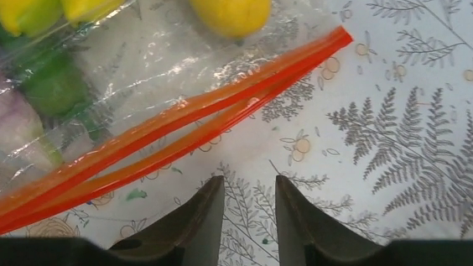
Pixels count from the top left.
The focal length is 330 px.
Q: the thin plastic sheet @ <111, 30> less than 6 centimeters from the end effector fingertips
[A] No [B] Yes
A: A
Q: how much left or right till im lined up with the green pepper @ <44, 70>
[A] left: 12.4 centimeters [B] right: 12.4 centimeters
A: A
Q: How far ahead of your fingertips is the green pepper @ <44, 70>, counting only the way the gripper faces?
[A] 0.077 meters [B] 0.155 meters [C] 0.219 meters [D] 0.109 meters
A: A
